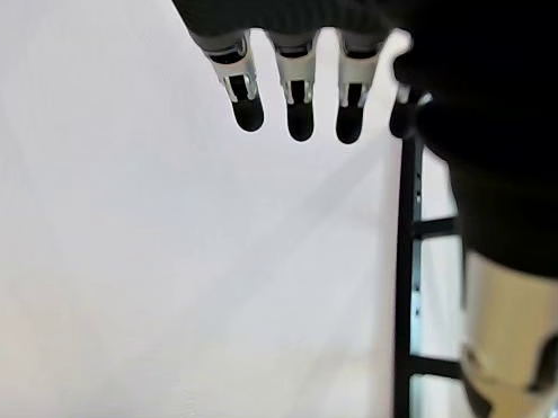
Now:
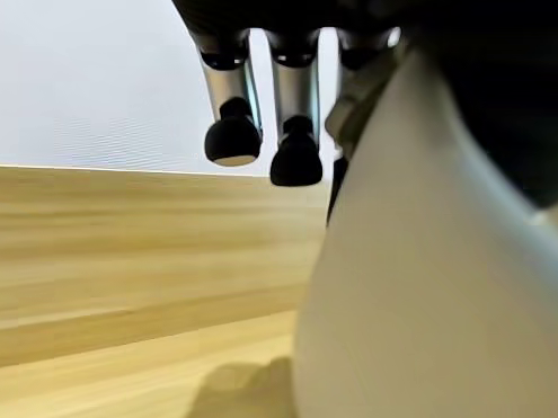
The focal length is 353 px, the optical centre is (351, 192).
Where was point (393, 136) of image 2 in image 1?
out of view
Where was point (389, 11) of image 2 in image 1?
on the gripper
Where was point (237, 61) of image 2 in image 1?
on the gripper
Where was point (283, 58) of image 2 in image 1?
on the gripper
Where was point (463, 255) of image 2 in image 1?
out of view
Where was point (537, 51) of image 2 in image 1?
on the gripper
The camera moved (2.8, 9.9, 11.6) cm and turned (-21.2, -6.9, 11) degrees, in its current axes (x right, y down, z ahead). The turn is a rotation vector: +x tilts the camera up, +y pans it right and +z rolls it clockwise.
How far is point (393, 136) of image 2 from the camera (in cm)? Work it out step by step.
In image 1: out of view, so can't triangulate
Depth ≈ 6.4 cm
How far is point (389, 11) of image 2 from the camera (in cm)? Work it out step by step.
In image 1: it moves with the camera, so can't triangulate
Depth ≈ 4.8 cm
